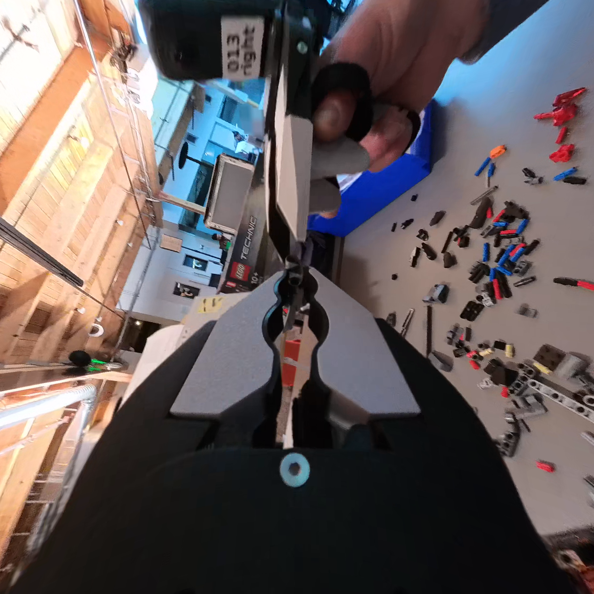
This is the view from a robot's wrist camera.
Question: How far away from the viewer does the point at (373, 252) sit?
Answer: Around 51.7 cm

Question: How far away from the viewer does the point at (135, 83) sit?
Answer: Around 345.8 cm

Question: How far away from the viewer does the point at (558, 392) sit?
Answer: Around 20.4 cm

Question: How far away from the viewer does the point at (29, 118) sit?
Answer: Around 292.9 cm

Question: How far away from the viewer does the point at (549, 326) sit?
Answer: Around 22.7 cm

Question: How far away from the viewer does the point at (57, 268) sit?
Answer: Around 356.0 cm

